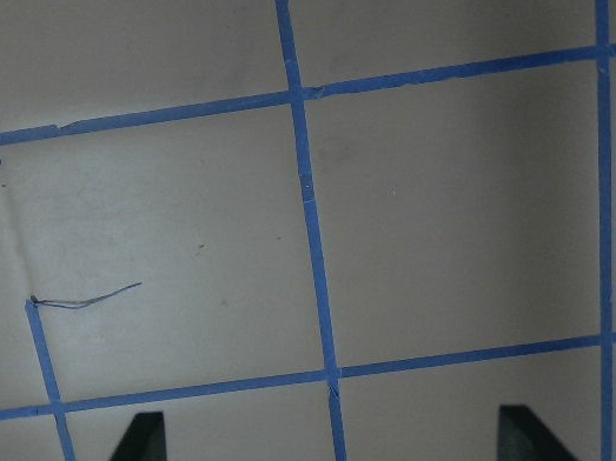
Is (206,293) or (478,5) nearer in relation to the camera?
(478,5)

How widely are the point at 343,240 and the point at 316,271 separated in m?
0.035

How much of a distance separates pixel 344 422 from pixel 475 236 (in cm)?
20.1

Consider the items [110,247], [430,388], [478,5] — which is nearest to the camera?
[478,5]

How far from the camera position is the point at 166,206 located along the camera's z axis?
1.458ft

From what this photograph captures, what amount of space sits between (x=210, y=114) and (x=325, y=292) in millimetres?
175

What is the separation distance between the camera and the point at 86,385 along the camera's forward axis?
47.9cm

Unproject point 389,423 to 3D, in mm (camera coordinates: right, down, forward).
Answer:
(73, 174, 496)

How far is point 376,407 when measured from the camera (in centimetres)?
49.2

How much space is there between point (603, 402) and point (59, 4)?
0.564 meters

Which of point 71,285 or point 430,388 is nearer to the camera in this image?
point 71,285

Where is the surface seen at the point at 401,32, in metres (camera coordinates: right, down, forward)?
(0.071, -0.152, 0.420)

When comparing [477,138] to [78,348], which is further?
[78,348]

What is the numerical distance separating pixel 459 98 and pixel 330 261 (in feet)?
0.546

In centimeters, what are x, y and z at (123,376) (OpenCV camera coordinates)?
(-16.3, 12.9, 47.8)

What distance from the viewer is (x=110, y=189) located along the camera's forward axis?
44.0 centimetres

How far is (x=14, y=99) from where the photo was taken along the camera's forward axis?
1.380ft

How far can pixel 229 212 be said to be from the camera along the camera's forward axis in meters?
0.447

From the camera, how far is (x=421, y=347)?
18.90 inches

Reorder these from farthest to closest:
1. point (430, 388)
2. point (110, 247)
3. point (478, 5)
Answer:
point (430, 388), point (110, 247), point (478, 5)

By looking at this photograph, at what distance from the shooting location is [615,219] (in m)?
0.459

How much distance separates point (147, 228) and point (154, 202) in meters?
0.023

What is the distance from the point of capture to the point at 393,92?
0.430m
